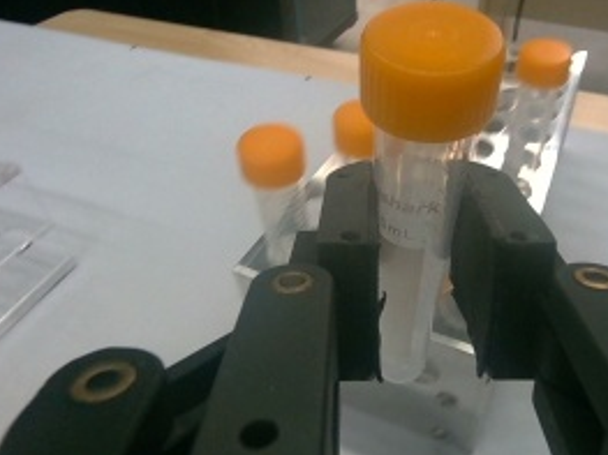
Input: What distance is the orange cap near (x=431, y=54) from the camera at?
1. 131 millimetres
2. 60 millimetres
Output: 2.
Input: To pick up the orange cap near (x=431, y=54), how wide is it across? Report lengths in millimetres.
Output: 17 millimetres
